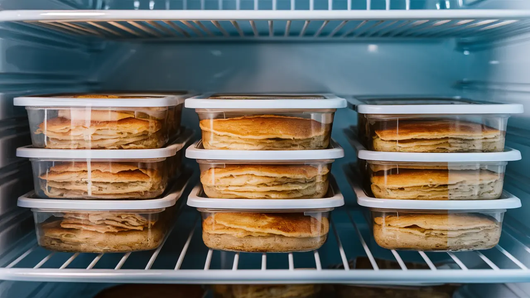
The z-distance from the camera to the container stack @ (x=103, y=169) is 55 centimeters.
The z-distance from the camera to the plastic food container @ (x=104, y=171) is 55 centimeters.
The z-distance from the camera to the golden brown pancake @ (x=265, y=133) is 54 centimeters.
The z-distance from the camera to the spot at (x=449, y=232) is 55 centimeters.
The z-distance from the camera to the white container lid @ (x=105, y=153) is 54 centimeters.
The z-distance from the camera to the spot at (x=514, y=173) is 63 centimeters.
